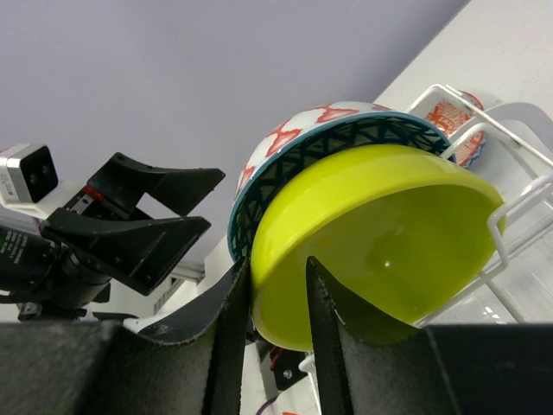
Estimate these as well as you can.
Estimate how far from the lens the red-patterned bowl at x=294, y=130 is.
around 14.9 cm
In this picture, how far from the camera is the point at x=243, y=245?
around 16.9 cm
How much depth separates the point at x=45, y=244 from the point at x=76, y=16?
around 13.3 cm
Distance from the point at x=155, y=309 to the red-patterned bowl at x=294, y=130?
around 97.8 cm
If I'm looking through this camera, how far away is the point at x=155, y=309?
around 99.3 cm
